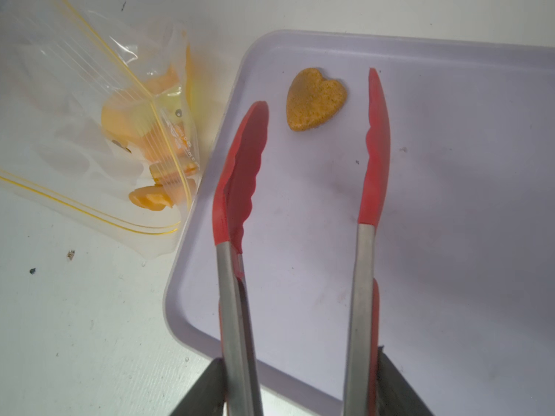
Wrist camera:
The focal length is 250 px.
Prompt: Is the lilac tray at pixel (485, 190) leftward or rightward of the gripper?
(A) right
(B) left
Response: A

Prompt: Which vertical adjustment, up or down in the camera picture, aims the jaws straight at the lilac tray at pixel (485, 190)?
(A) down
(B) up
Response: B

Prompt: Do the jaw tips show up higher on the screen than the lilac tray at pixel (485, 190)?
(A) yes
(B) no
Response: B

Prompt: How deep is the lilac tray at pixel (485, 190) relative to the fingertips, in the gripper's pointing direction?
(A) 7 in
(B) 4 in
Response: B

